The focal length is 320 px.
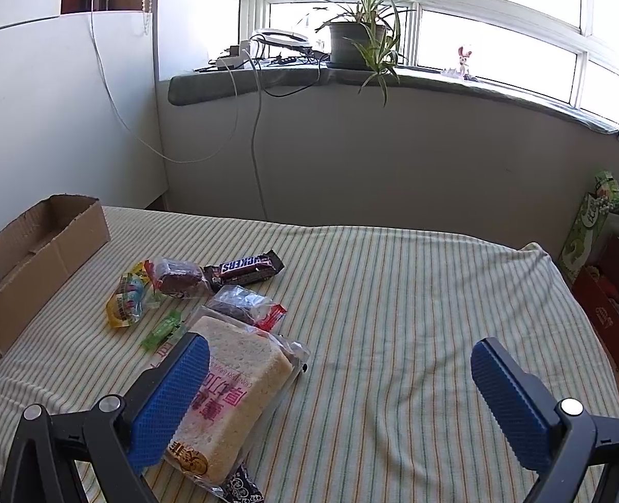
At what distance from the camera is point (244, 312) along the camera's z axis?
25.9 centimetres

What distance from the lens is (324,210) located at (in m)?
0.775

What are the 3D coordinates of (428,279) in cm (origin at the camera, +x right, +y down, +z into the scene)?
(12.8, 3.1, 32.4)

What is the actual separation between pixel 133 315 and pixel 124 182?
0.532 m

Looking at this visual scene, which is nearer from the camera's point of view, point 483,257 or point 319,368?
point 319,368

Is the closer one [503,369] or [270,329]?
[503,369]

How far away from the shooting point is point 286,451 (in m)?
0.181

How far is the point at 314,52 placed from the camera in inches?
36.54

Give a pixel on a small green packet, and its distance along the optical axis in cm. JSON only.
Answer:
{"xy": [162, 330], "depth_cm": 26.2}

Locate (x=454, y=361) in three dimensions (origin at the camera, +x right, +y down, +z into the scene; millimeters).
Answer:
(121, 94, 235)

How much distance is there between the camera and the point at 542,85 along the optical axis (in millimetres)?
1050

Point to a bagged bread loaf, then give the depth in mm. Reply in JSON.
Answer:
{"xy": [238, 396], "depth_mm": 175}

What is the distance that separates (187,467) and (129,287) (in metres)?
0.214

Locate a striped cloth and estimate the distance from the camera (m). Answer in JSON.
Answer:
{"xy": [412, 334], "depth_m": 0.263}

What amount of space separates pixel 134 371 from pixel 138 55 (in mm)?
730

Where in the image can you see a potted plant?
(361, 36)

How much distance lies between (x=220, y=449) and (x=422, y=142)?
2.229 ft

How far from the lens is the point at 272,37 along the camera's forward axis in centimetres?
96.3

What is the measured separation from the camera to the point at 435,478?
15.6cm

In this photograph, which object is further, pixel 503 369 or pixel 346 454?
pixel 346 454

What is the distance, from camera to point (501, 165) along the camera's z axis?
63.0cm
